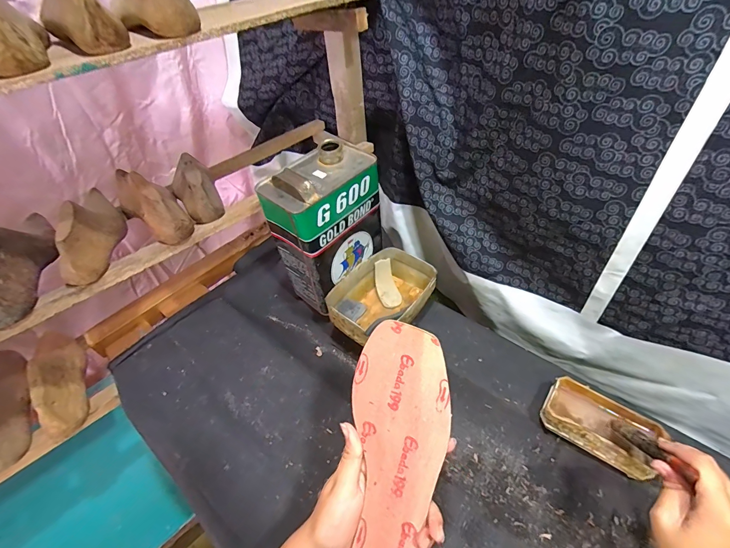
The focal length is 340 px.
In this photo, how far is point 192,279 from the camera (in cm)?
70.0

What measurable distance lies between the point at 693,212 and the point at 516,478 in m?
0.413

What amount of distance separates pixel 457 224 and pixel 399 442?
1.641 feet

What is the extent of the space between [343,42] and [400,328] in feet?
1.858

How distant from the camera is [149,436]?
0.484 m

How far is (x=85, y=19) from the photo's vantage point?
1.115ft

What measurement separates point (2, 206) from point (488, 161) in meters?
0.923

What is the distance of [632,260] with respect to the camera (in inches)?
20.51

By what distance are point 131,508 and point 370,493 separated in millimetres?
632

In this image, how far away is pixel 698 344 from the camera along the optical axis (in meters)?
0.550

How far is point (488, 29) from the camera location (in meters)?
0.499

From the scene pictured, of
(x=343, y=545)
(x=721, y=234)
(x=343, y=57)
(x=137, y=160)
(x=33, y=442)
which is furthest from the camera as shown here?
(x=137, y=160)

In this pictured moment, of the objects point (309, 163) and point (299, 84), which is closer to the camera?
point (309, 163)

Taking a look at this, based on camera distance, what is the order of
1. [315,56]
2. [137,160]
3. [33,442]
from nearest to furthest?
[33,442]
[315,56]
[137,160]

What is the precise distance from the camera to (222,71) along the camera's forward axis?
872 mm

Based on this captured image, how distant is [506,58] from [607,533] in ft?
2.023

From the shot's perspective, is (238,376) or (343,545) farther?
(238,376)

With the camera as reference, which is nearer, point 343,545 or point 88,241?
point 343,545

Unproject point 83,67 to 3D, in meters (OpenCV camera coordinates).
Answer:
(-0.284, -0.208, 0.347)

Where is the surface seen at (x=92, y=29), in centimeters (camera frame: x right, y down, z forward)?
(-27.4, -24.7, 34.7)

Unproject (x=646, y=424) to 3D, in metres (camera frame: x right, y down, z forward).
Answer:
(0.347, 0.185, 0.424)

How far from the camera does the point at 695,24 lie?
1.157ft

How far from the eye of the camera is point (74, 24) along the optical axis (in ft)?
1.116
